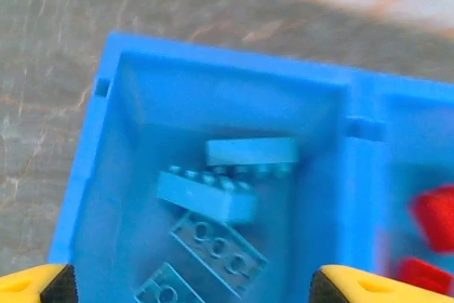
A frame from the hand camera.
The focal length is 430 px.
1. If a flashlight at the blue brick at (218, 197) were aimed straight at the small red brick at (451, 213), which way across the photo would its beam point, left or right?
right
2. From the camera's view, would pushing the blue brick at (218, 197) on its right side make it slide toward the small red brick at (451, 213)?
no
